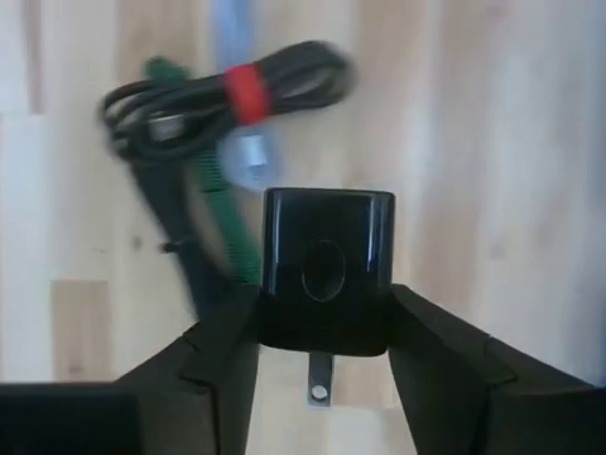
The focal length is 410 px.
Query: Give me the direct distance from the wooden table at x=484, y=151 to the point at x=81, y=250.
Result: 24.4 cm
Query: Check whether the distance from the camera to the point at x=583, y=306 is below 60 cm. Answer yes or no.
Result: Yes
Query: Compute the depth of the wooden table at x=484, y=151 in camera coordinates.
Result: 23.9 cm
